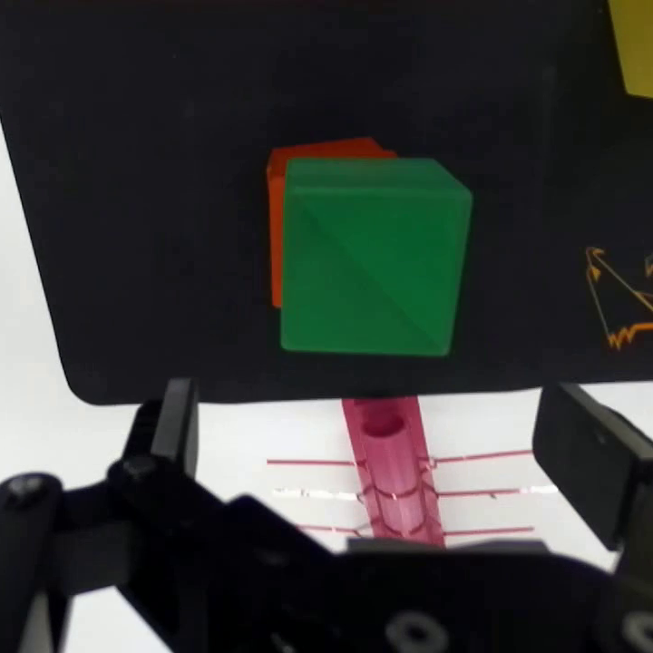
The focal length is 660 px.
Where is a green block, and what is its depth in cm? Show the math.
Pixel: (375, 209)
Edge pixels: (283, 252), (462, 258)
Size in pixels = √((462 − 283)² + (258 − 252)²) = 179 px
Real size ≈ 4.9 cm
Depth = focal length × real size ÷ size in pixels = 660 × 4.9 ÷ 179 = 18.1 cm
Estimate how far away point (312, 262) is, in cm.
18.8
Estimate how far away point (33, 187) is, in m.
0.35
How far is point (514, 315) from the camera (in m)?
0.36
